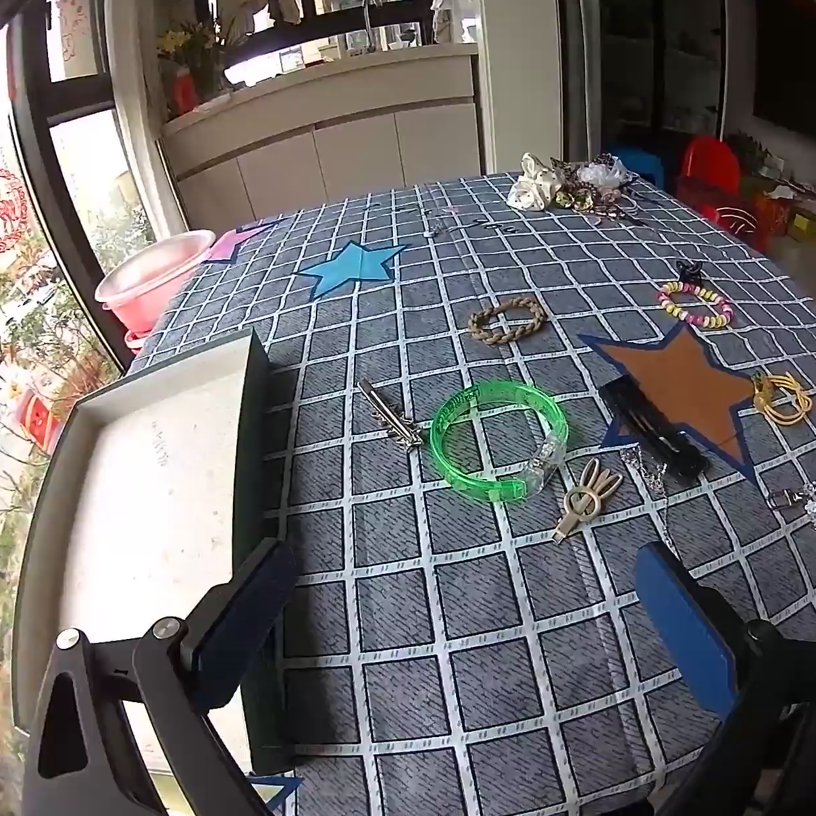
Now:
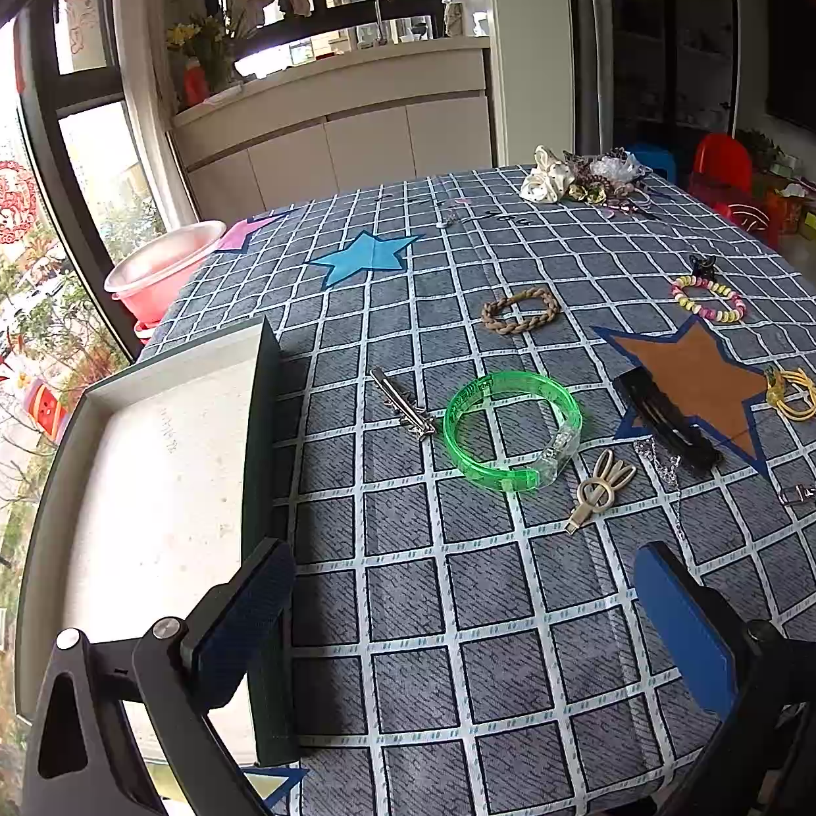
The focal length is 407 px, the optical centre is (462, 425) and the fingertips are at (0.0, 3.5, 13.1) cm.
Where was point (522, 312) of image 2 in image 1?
[508, 322]
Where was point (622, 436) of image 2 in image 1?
[608, 445]
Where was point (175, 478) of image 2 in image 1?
[167, 491]
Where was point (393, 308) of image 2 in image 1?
[381, 319]
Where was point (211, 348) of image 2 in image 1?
[201, 360]
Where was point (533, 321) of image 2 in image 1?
[519, 330]
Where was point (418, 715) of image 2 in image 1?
[410, 724]
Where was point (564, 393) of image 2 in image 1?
[550, 403]
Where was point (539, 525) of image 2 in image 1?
[526, 535]
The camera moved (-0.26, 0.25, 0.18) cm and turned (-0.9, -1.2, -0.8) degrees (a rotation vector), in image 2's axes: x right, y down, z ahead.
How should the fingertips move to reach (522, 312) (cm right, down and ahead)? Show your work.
In image 1: (508, 322)
Lens distortion: small
Corrected for the turn = (508, 322) rotated by (0.9, 1.2, 0.8) degrees = (518, 316)
Parallax in x = 518 - 522 = -4 px, too small to triangulate
Estimated depth ~ 30.0 cm
Right of the camera ~ 4.5 cm
Down from the camera ~ -8.6 cm
Offset = (right, down, depth) - fingertips = (4.5, -8.6, 30.0) - (0.0, 3.5, 13.1) = (4.5, -12.1, 16.9) cm
Between the fingers? no
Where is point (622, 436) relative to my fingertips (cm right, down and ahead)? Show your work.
In image 1: (608, 445)
Lens distortion: small
Corrected for the turn = (608, 445) rotated by (0.9, 1.2, 0.8) degrees = (617, 441)
Parallax in x = 617 - 622 = -5 px, too small to triangulate
Estimated depth ~ 21.9 cm
Right of the camera ~ 9.1 cm
Down from the camera ~ 0.6 cm
Offset = (right, down, depth) - fingertips = (9.1, 0.6, 21.9) - (0.0, 3.5, 13.1) = (9.1, -2.9, 8.8) cm
Between the fingers? no
